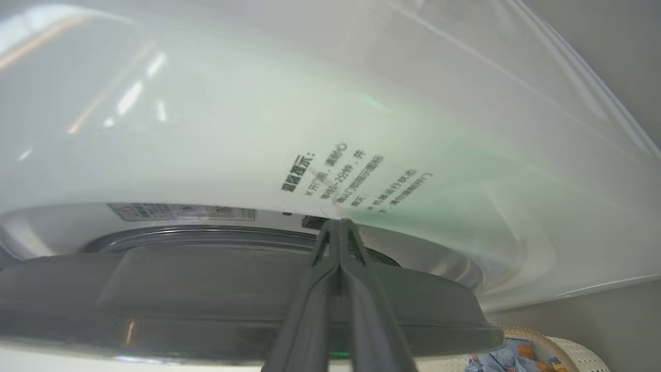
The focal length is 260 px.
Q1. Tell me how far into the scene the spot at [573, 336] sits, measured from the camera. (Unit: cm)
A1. roughly 34.8 cm

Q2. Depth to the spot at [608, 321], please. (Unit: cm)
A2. roughly 32.2 cm

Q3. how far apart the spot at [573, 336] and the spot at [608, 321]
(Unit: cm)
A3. roughly 5.0 cm

